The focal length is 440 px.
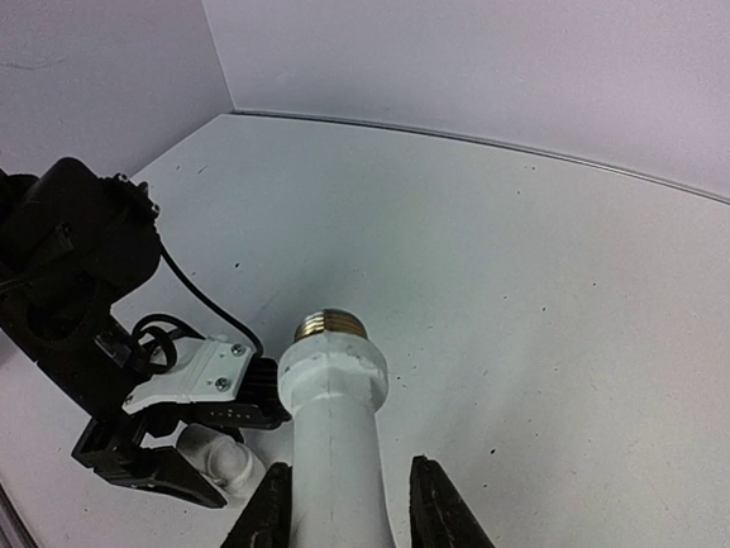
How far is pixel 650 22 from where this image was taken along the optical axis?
39.4 cm

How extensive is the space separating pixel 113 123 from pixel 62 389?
62.7cm

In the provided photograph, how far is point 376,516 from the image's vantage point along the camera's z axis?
0.070 m

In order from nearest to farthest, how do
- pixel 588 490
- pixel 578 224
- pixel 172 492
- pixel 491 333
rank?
pixel 172 492 → pixel 588 490 → pixel 491 333 → pixel 578 224

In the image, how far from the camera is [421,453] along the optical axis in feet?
0.987

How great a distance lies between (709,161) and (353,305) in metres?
0.525

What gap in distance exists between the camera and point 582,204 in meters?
0.473

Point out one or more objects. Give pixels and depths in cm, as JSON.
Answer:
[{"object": "tap", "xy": [333, 420], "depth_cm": 8.6}]

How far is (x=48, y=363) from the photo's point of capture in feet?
0.639

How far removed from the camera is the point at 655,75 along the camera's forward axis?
1.428 feet

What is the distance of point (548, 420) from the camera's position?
0.301 m

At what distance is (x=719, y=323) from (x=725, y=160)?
0.282m

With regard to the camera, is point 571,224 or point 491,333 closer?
point 491,333

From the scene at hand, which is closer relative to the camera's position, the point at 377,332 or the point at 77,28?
the point at 377,332

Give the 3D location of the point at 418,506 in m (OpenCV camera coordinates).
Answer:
(0.011, 0.048, 0.080)

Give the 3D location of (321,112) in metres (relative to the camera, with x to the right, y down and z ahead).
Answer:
(-0.081, -0.307, 0.786)

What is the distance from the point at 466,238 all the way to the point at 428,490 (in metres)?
0.400

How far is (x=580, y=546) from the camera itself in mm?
230
